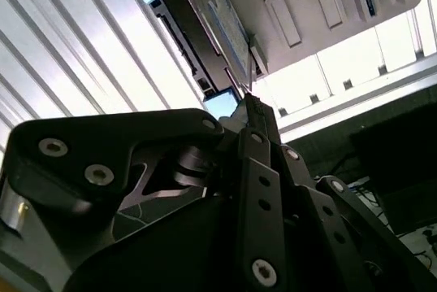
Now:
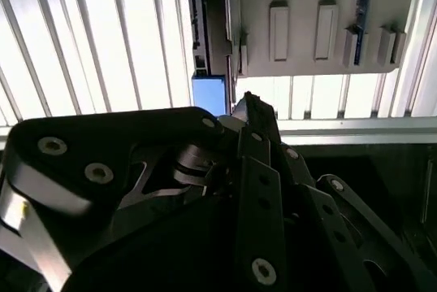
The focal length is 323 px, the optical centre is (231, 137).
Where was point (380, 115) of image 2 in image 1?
[427, 53]
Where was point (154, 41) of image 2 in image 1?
[177, 77]
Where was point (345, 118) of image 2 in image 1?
[389, 71]
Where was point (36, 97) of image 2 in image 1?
hidden
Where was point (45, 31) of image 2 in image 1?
[90, 106]
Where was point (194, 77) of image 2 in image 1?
[205, 99]
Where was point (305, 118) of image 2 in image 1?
[346, 88]
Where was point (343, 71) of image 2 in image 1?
[364, 27]
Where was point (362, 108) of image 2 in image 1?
[404, 54]
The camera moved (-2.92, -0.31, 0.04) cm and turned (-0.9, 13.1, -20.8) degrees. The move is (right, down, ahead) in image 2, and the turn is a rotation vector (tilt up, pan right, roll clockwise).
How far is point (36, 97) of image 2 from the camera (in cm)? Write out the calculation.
In image 1: hidden, so can't triangulate
Estimated depth ≈ 38.5 cm
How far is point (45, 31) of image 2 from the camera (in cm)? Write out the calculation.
In image 1: (90, 106)
Lens distortion: small
Corrected for the turn = (90, 106) rotated by (0.9, -13.1, 20.8) degrees = (17, 27)
Parallax in x = 17 − 45 = -28 px
Pixels from centre = 17 − 231 = -214 px
Depth = (focal length × move right − pixels from centre × move ahead) ÷ parallax = (323 × (-2.92) − (-214) × 0.04) ÷ (-28) = (-943.16 − (-8.56)) ÷ (-28) = -934.6 ÷ (-28) = 33.4 cm
